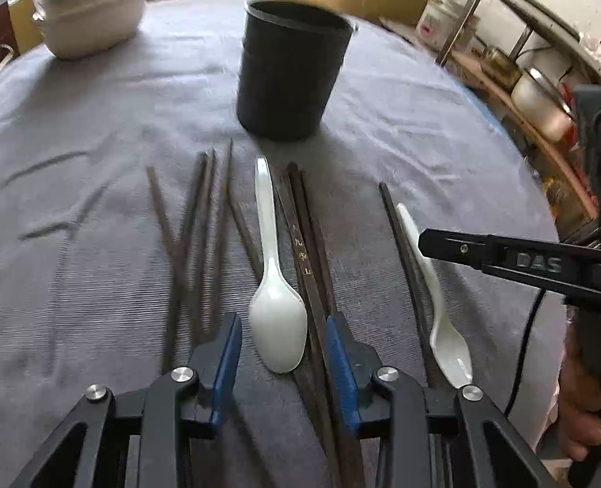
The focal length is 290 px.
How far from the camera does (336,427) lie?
0.433 feet

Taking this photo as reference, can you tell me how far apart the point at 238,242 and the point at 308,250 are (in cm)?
4.4

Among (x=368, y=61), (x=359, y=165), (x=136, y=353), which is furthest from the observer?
(x=368, y=61)

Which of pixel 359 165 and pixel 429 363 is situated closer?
pixel 429 363

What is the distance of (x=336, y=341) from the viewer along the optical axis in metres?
0.099

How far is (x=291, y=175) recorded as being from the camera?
0.207m

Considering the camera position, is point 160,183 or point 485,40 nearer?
point 160,183

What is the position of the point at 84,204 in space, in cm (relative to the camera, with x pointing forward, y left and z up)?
(16.0, 15.1, 2.9)

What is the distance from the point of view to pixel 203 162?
0.646 ft

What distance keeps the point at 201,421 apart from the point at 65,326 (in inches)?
4.98

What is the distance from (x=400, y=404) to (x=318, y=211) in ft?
0.484

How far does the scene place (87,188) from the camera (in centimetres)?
16.7

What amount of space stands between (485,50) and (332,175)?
34.66 inches

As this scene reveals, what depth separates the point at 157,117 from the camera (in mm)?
213

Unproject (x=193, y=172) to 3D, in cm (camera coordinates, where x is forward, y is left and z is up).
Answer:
(19.2, 7.5, 5.1)

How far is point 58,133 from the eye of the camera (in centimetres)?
18.5

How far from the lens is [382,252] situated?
0.193 meters

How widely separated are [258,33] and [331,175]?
11.7 cm

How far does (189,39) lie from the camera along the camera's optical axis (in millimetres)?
303

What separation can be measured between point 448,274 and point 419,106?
234 millimetres

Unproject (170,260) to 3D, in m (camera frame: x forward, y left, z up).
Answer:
(0.158, 0.076, -0.009)

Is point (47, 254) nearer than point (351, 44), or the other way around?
point (47, 254)

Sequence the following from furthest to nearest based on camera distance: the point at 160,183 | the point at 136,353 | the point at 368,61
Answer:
the point at 368,61
the point at 160,183
the point at 136,353
